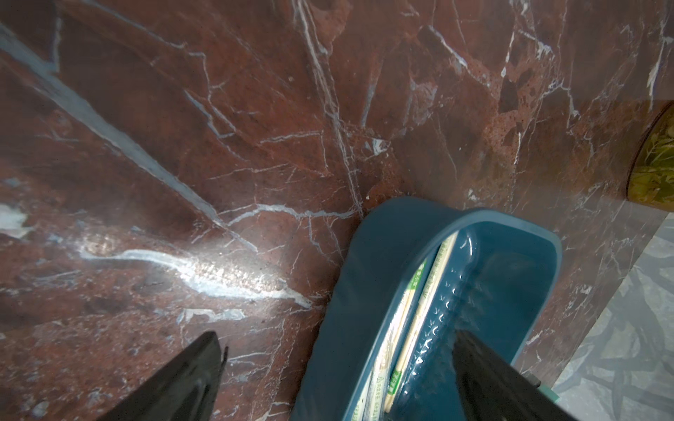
Which object has the greater depth, the wall located at (x=364, y=292) or the point at (x=561, y=173)? Answer in a sentence.
The point at (x=561, y=173) is farther.
Which one is closer to the lens, the point at (x=227, y=403) or the point at (x=288, y=81), in this image? Tell me briefly.
The point at (x=288, y=81), it seems.
Could you figure out which of the point at (x=234, y=289) and the point at (x=602, y=46) is farther away? Answer in a sentence.
The point at (x=602, y=46) is further away.
